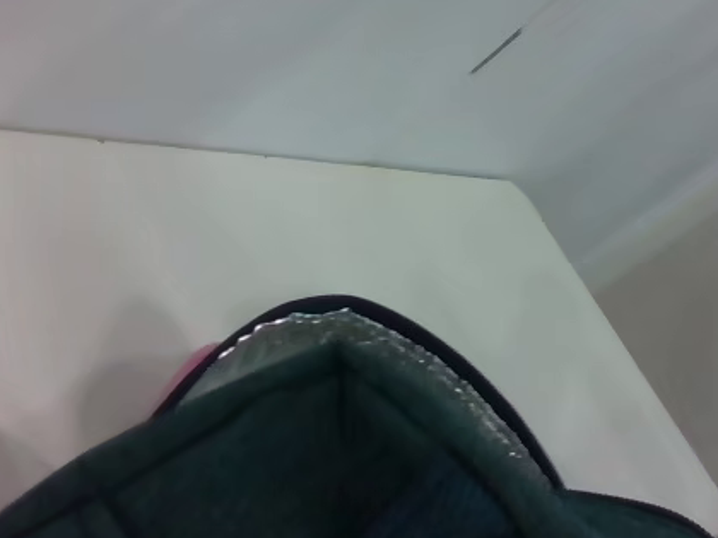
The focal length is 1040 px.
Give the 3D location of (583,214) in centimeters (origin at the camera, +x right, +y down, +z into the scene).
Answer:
(25.3, -6.2, 116.3)

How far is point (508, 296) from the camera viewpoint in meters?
0.802

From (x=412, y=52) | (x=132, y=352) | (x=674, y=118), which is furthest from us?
(x=674, y=118)

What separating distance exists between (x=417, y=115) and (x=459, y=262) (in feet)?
0.408

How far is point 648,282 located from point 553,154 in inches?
26.79

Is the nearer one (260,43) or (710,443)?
(260,43)

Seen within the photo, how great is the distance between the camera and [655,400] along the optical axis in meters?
0.902

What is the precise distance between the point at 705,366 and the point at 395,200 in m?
0.930

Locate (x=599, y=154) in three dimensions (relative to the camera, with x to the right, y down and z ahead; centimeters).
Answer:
(23.1, -11.1, 99.2)

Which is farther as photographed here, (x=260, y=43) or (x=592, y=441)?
(x=592, y=441)

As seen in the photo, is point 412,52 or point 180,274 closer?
point 180,274

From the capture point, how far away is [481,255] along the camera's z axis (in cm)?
80.6

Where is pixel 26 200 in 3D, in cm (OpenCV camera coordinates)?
(-14.9, -3.1, 47.7)

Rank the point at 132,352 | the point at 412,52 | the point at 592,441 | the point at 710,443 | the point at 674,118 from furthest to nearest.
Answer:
the point at 710,443 > the point at 674,118 > the point at 592,441 > the point at 412,52 > the point at 132,352

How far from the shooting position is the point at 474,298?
29.79 inches

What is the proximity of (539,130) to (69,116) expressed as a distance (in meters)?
0.453

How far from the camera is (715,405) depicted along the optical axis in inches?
59.96

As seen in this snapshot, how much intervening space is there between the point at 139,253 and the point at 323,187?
0.195 metres

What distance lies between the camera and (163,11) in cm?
46.3

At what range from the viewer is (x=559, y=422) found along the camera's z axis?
74.5cm

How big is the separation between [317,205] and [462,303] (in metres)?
0.142

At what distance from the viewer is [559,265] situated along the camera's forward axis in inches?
36.26

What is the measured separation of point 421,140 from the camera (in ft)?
2.463
